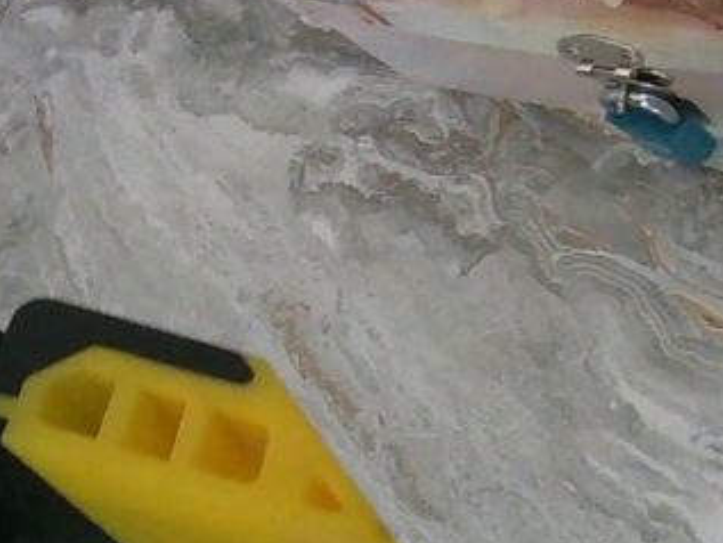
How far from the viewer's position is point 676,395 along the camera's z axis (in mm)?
276

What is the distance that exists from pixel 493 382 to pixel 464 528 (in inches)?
2.06

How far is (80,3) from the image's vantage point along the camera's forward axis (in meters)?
0.496

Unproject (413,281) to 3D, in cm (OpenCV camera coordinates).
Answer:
(2.0, 0.5, 33.9)

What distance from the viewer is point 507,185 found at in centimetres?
32.4

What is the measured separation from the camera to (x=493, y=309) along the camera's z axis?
1.043 ft

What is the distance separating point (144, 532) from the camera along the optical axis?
147 millimetres

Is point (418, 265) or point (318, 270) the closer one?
point (418, 265)

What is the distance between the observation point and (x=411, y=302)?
338mm

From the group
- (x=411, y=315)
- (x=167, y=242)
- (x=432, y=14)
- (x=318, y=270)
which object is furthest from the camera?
(x=167, y=242)

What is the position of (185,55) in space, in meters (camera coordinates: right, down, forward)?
(-0.085, -0.102, 0.438)

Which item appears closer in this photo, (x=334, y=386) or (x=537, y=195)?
(x=537, y=195)

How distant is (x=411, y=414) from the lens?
32.8 cm

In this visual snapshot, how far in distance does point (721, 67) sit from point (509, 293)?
120 mm

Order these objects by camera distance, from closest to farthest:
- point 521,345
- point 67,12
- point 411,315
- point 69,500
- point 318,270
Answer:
point 69,500, point 521,345, point 411,315, point 318,270, point 67,12

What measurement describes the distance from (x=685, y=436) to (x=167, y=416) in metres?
0.189

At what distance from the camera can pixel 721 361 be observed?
0.271 meters

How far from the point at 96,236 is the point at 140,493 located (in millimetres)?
342

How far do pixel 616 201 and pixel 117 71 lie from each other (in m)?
0.279

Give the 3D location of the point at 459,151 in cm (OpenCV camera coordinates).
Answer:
(3.6, -4.3, 33.8)

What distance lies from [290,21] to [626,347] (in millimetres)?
210

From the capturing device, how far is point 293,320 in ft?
1.209

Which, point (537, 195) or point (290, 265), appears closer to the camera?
point (537, 195)
